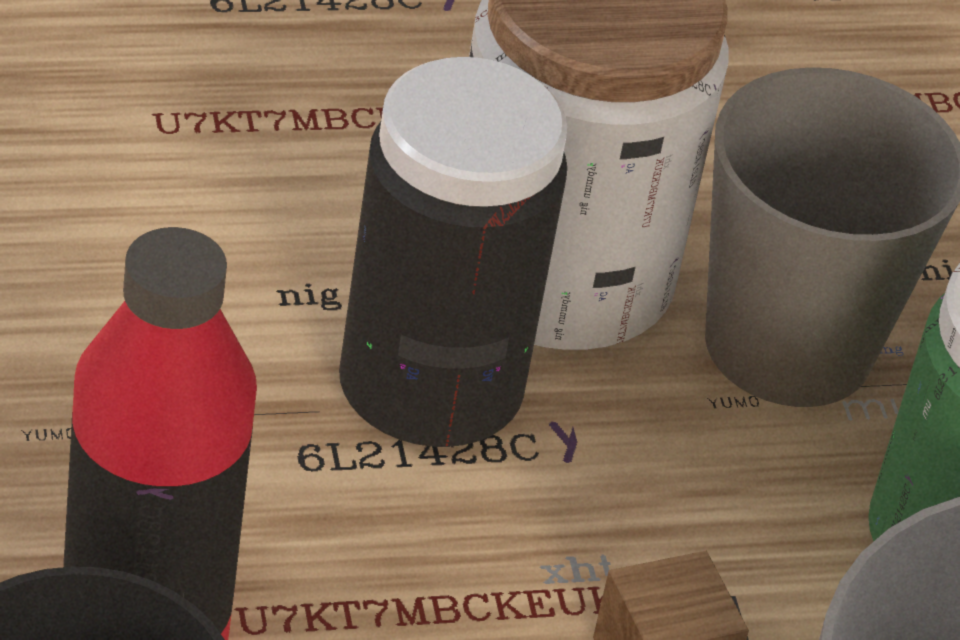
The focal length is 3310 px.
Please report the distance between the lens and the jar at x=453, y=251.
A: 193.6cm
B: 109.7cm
B
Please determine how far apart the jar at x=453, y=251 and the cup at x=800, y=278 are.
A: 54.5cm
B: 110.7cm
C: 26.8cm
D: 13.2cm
D
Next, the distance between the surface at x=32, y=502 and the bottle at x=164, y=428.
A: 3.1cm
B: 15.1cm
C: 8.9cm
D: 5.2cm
B
